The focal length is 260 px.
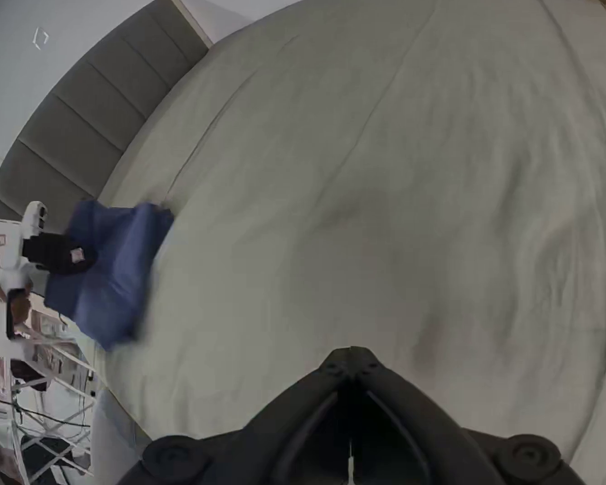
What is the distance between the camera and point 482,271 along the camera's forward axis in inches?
4.80

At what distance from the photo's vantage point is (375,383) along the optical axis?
7.0 centimetres

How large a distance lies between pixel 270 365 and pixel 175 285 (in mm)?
141

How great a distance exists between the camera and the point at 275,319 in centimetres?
17.5

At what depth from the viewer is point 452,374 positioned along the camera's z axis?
0.358 feet

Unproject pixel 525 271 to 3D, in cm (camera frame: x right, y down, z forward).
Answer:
(12.5, 1.7, 10.9)

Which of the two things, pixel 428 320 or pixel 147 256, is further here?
pixel 147 256

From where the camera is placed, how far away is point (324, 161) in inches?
8.49

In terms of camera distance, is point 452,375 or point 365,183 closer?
point 452,375

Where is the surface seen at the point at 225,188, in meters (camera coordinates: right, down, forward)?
(-0.084, -0.057, 0.266)

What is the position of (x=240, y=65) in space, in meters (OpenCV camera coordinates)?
(-0.150, -0.379, 0.469)

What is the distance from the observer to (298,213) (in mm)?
203

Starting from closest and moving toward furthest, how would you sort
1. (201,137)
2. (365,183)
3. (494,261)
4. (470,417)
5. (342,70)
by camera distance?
(470,417)
(494,261)
(365,183)
(342,70)
(201,137)

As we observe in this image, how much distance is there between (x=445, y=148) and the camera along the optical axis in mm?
166

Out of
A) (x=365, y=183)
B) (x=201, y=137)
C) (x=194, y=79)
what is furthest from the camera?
(x=194, y=79)

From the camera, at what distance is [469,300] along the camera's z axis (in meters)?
0.120

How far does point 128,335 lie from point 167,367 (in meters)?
0.100

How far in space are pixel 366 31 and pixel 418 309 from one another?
0.411m

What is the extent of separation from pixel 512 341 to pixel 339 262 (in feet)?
0.387

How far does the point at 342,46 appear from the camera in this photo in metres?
0.310

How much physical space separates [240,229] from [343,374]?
0.174 meters

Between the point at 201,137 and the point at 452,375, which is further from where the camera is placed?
the point at 201,137

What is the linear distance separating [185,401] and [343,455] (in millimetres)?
172
